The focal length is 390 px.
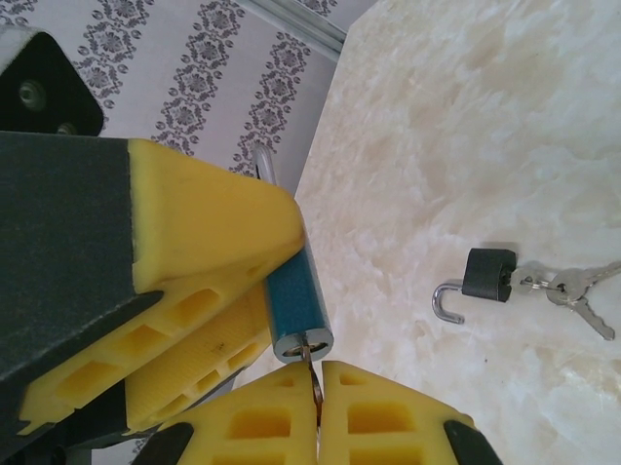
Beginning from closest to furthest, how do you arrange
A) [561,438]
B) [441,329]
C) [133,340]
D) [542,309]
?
[133,340] → [561,438] → [542,309] → [441,329]

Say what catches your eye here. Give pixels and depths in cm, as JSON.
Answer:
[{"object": "key", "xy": [316, 387], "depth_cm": 7.6}]

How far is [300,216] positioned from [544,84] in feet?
0.829

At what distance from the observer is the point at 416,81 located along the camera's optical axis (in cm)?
40.9

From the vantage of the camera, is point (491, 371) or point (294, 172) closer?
point (491, 371)

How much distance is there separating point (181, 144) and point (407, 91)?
1.265ft

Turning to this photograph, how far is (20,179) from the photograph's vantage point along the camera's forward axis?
0.073 meters

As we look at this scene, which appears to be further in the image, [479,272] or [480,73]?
[480,73]

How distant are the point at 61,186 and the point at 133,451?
69.1 centimetres

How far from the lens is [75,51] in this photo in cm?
57.1

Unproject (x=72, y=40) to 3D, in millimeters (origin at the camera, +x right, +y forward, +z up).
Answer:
(-354, 568, 286)

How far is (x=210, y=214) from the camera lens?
76 mm

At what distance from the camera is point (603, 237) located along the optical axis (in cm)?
19.4

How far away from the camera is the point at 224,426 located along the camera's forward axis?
6.4 centimetres

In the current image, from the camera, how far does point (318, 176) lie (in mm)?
571

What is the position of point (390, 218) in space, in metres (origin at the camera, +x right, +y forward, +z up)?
(0.077, 0.370, 0.013)

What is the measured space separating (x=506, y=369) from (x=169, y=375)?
192 mm

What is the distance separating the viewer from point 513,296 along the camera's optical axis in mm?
228
